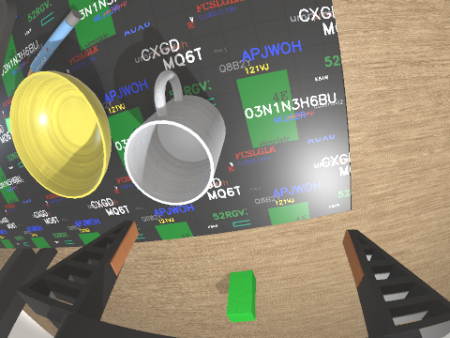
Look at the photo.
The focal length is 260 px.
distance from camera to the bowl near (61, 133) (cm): 29.5
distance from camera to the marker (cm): 22.4
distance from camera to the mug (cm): 31.4
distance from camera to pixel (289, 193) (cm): 35.1
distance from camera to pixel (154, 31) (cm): 24.6
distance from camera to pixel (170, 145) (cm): 31.0
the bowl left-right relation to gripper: left
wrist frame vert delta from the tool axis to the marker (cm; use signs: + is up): +12.2
